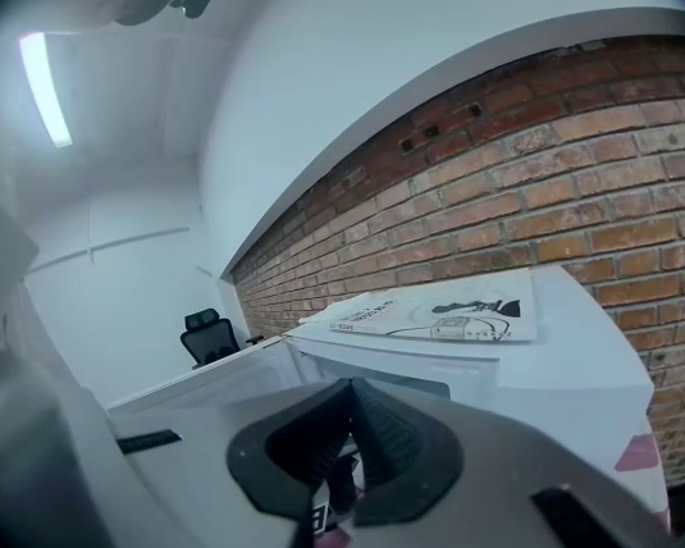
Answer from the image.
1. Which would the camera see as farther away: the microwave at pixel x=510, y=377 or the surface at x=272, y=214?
It's the surface at x=272, y=214.
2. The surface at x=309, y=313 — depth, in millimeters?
Looks like 1008 millimeters.
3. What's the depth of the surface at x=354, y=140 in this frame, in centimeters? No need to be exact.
The surface at x=354, y=140 sits about 48 centimeters away.
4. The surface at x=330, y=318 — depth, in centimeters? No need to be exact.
I'd say 34 centimeters.
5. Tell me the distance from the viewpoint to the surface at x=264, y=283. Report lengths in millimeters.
Somewhere near 1384 millimeters.
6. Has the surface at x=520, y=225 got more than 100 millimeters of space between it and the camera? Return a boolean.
true
